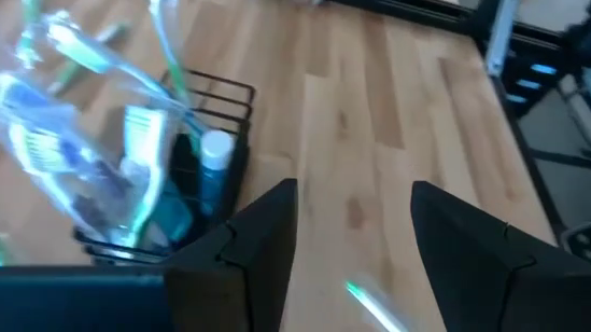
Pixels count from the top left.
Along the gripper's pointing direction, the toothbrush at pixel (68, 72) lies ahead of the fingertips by 28.0cm.
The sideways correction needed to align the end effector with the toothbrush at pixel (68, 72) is 29.0cm left.
